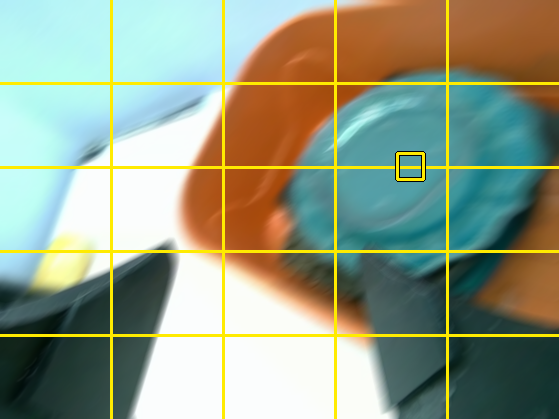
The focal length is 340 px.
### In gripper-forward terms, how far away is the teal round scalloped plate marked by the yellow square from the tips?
Estimated 142 millimeters.

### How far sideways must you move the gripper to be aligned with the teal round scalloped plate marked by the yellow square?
Something like 121 millimeters right.

